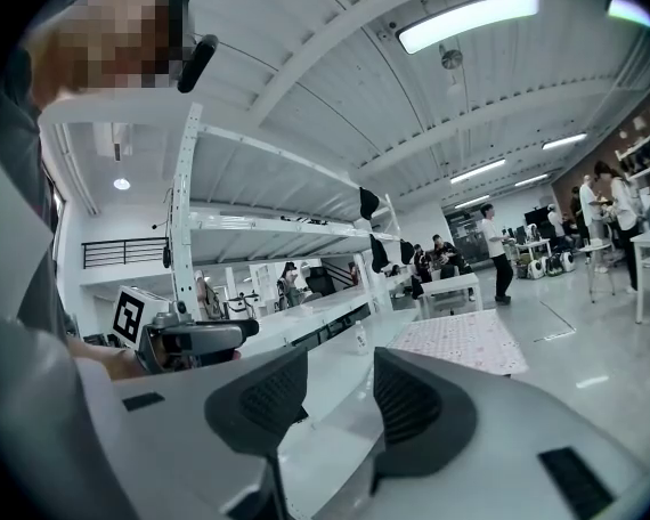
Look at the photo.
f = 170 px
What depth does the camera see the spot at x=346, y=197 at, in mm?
That's 1530mm.
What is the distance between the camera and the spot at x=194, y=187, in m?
Close to 0.858m.
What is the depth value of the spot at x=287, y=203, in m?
Maybe 1.400m.
